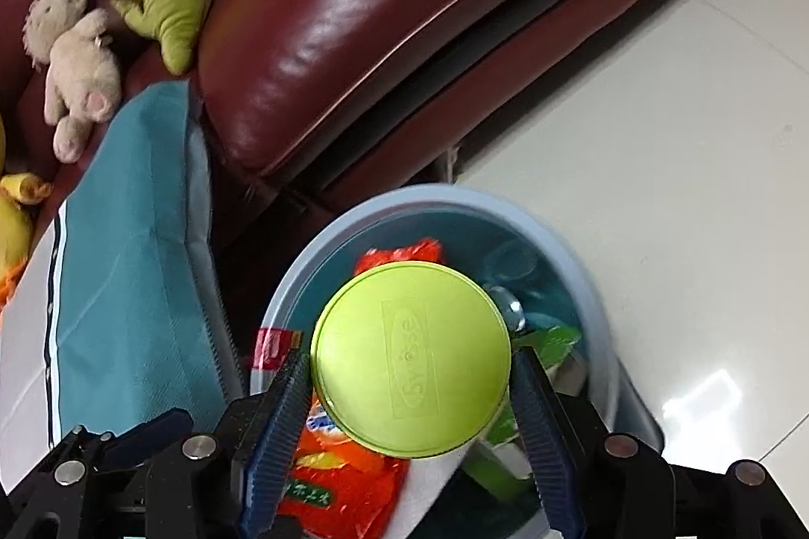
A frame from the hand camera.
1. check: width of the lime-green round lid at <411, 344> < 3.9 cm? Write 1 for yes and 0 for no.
0
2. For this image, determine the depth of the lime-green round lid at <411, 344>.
The lime-green round lid at <411, 344> sits about 11.6 cm away.
